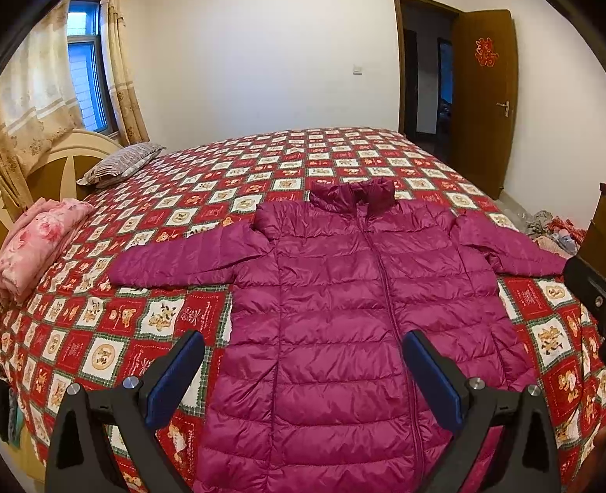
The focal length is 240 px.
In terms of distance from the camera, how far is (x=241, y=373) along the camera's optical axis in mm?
223

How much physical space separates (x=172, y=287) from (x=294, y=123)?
197.6 cm

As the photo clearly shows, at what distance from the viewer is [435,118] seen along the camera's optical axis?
3105 millimetres

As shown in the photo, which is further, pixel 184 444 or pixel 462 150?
pixel 462 150

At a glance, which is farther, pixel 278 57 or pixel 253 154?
pixel 278 57

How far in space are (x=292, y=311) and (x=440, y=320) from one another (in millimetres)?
188

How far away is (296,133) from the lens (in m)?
1.198

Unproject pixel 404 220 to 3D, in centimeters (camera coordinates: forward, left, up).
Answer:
(43.9, -19.9, 5.2)

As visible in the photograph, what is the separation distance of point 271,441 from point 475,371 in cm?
23.4

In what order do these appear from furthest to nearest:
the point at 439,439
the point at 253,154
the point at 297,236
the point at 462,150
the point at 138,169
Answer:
the point at 462,150
the point at 138,169
the point at 253,154
the point at 297,236
the point at 439,439

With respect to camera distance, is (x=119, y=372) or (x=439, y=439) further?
(x=119, y=372)

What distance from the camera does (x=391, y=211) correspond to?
0.461 m

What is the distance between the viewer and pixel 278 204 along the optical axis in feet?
1.509

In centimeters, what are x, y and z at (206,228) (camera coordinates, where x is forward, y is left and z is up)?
(50.0, 21.3, 4.1)

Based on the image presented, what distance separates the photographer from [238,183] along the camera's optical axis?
68.2cm

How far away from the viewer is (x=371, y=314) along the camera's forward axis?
274 mm

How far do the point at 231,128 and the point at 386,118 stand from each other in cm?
143.0

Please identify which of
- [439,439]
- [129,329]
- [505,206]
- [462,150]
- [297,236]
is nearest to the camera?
[439,439]

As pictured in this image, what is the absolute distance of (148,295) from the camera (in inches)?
13.71

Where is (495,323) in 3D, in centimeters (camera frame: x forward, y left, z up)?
(23.1, -26.0, -9.8)

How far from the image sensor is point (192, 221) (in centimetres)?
54.0

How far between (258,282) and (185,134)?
2.187 metres

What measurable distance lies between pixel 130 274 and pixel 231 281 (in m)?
0.220
